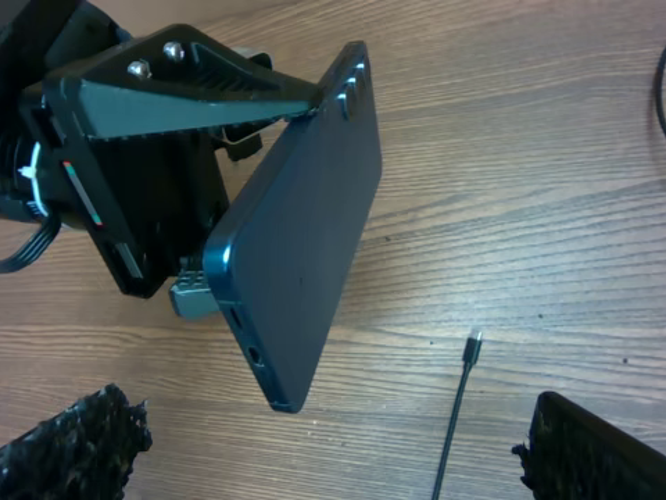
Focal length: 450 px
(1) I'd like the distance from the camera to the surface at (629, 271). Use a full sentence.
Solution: The distance between the camera and the surface at (629, 271) comes out to 351 millimetres.
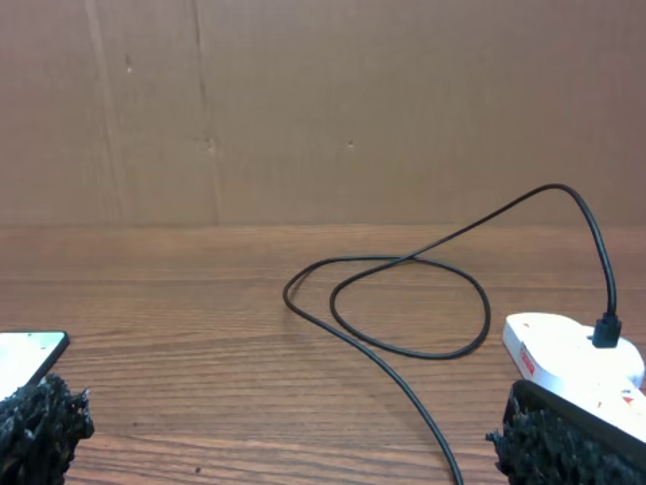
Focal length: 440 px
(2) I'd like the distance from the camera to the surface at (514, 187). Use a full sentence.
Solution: The distance between the camera and the surface at (514, 187) comes out to 608 millimetres.
